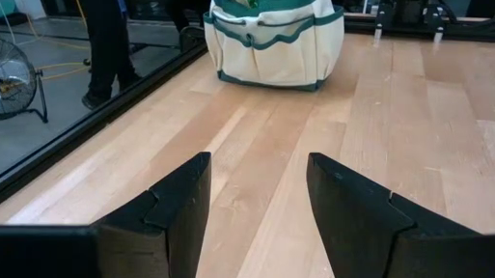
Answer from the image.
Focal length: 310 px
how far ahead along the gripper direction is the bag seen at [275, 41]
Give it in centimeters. About 29.1 cm, forward only.
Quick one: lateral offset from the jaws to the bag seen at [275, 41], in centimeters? Should be 4.5 cm right.
